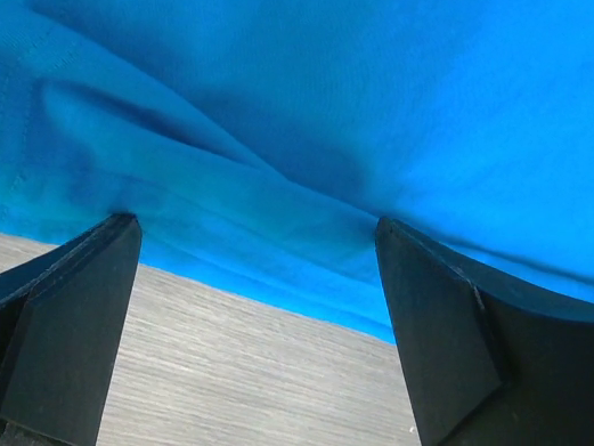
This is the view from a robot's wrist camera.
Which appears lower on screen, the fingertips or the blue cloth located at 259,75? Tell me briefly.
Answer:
The fingertips are lower in the picture.
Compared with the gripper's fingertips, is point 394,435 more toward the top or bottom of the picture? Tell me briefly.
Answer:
Point 394,435 is nearer the bottom of the picture than the gripper's fingertips.
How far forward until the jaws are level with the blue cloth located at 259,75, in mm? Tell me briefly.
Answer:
The approach-axis offset between the TCP and the blue cloth located at 259,75 is 31 millimeters.
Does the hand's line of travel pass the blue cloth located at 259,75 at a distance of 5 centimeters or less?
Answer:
Yes.
